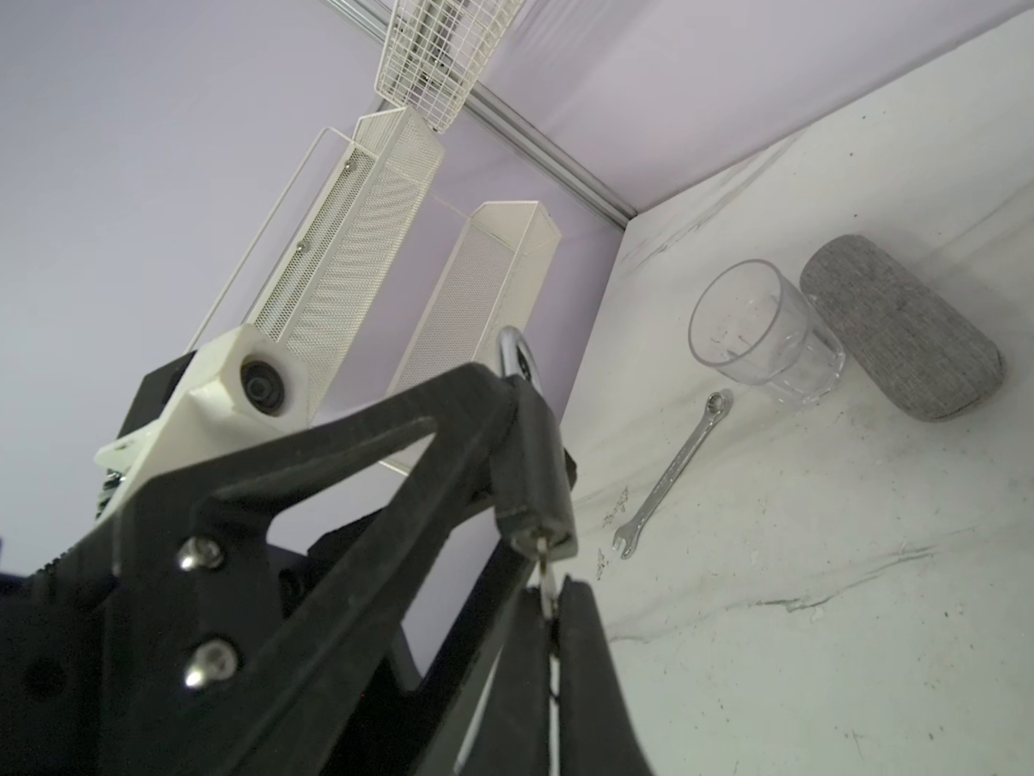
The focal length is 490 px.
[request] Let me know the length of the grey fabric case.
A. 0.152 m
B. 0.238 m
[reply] A
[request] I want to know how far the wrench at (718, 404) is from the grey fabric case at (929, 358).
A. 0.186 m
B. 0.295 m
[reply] A
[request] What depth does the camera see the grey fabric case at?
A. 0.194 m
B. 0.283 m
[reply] B
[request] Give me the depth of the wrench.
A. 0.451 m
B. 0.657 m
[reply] A
